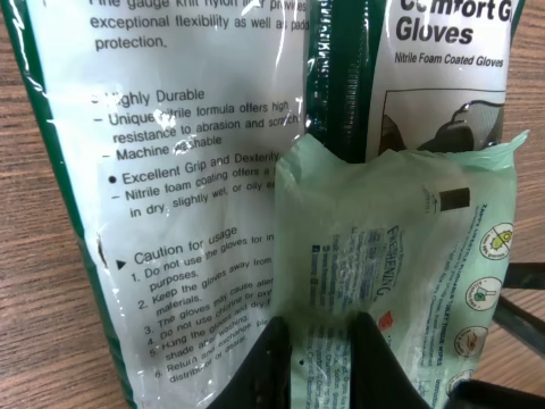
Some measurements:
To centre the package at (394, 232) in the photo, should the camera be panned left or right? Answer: Right
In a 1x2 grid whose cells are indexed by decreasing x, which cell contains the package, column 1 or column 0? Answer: Column 0
